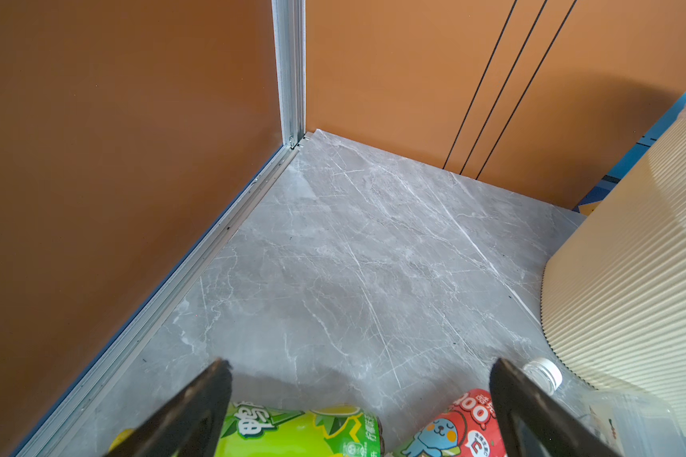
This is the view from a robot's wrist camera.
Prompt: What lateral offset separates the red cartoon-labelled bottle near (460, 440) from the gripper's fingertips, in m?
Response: 0.084 m to the right.

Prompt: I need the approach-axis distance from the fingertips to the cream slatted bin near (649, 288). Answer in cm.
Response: The cream slatted bin near (649, 288) is 13.0 cm ahead.

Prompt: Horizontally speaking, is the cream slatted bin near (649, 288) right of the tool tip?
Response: Yes.

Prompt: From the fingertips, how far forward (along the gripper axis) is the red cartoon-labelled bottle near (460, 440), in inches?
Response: 2.4 in ahead.

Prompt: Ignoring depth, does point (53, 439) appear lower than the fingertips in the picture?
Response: Yes.

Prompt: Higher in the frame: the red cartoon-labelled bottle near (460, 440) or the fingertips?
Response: In the frame, the fingertips appear higher than the red cartoon-labelled bottle near (460, 440).

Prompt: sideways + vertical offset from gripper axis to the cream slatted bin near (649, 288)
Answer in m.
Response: In gripper coordinates, pointing the fingers straight at the cream slatted bin near (649, 288) calls for a shift of 0.267 m to the right and 0.074 m down.

